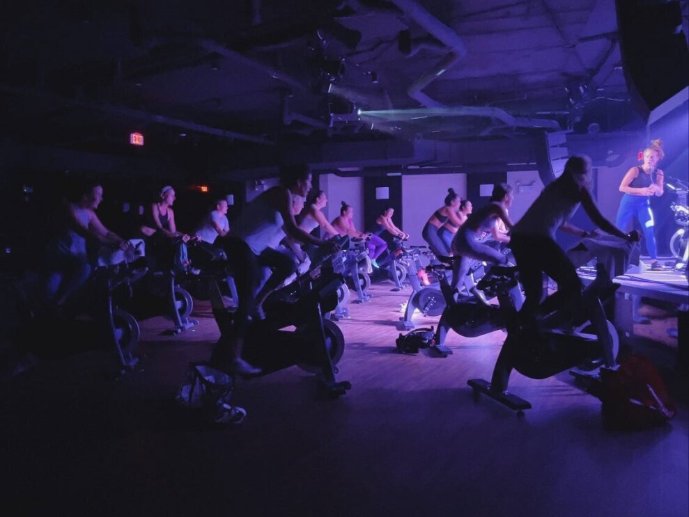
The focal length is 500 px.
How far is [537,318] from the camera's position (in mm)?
3680

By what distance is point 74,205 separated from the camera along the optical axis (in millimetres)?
4879

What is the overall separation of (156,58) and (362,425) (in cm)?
576

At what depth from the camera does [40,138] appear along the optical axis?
11758 mm

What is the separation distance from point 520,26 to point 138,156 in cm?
1073

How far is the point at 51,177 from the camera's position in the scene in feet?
37.8

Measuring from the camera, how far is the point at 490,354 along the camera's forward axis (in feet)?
16.8

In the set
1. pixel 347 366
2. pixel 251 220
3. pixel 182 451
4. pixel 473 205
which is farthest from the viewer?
pixel 473 205

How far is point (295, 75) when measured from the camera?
312 inches

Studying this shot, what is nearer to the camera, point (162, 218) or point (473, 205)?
point (162, 218)

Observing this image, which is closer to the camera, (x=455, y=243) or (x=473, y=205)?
(x=455, y=243)

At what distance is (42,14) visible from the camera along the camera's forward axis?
555 centimetres

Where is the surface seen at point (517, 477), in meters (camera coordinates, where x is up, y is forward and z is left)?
(-1.09, 2.49, -0.86)

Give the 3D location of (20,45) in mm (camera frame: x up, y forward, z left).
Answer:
(2768, 6531, 4207)

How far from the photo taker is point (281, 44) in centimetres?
527

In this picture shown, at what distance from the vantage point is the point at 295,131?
11.5 meters

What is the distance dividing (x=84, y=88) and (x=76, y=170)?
184 inches

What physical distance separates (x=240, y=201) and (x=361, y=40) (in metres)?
9.02

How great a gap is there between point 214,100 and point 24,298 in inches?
229

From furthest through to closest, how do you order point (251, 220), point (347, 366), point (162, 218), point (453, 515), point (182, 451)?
point (162, 218) → point (347, 366) → point (251, 220) → point (182, 451) → point (453, 515)

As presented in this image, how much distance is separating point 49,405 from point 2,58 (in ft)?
18.7

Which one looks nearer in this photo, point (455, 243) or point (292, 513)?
point (292, 513)

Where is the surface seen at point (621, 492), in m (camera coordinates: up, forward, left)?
(-1.08, 2.33, -1.28)
